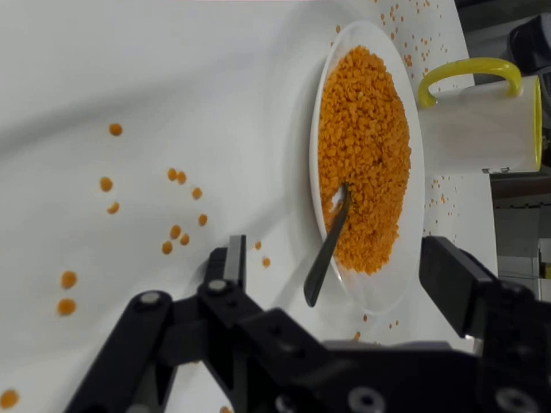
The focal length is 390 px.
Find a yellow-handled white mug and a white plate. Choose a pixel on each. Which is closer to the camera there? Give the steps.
Yellow-handled white mug: pixel (480, 119), depth ≈ 32.6 cm
White plate: pixel (375, 290), depth ≈ 26.5 cm
Depths: 26.5 < 32.6
Closer: white plate
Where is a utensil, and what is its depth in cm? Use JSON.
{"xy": [319, 273], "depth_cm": 17.7}
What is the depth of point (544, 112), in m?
1.309
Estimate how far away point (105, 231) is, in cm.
12.1
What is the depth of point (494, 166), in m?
0.339
